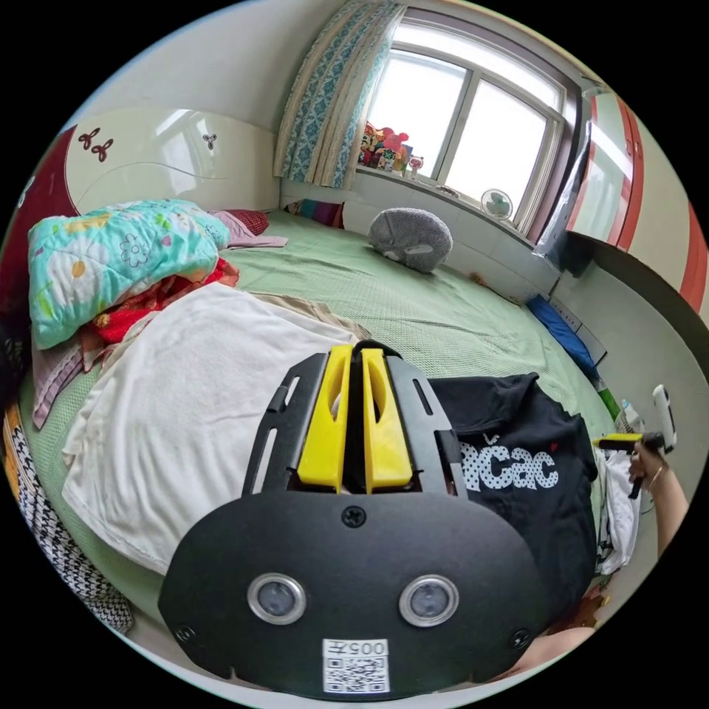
From the lens, the surface at <230, 459> is about 136 millimetres away.
In the real scene, the surface at <452, 226> and the surface at <297, 212> are separated by 1100 millimetres, point to point.
Straight-line distance, the surface at <311, 392> to the surface at <230, 459>: 115 millimetres.
Relative to the camera, the surface at <297, 212> sits at a depth of 1247 millimetres.
Depth-wise, the surface at <221, 235> exceeds the surface at <196, 286> by 92 millimetres.
Going straight from the surface at <221, 235> to the surface at <196, 286> covers 215 millimetres.
